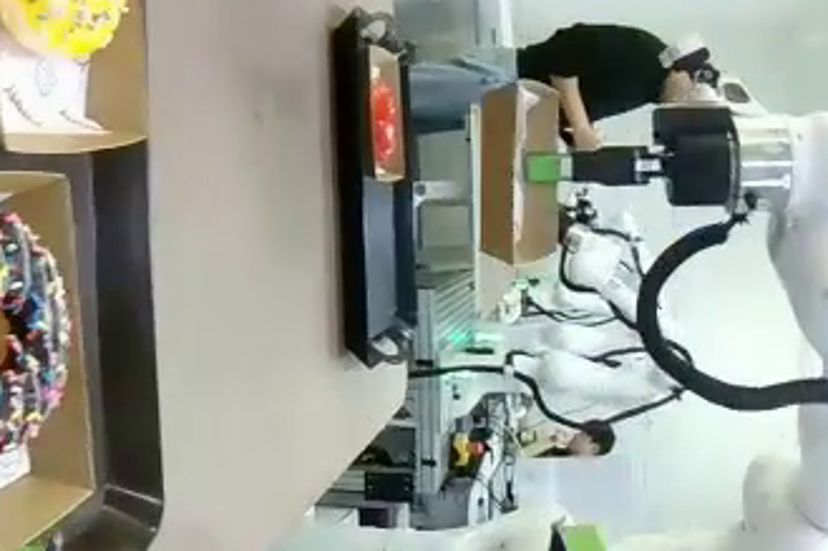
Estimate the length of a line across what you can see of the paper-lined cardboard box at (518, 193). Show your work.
Physical span ≈ 13.5 cm
Opposite edges: (518, 84), (518, 262)
Span in pixels = 262 − 84 = 178 px
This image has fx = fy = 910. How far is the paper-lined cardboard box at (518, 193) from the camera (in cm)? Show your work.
Depth = focal length × physical span ÷ span in pixels = 910 × 13.5 ÷ 178 = 69.0 cm
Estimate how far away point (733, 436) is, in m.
3.97
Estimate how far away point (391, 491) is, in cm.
266.4
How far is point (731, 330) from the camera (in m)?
4.22
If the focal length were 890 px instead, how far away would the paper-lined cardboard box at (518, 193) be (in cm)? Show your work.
Depth = focal length × physical span ÷ span in pixels = 890 × 13.5 ÷ 178 = 67.5 cm
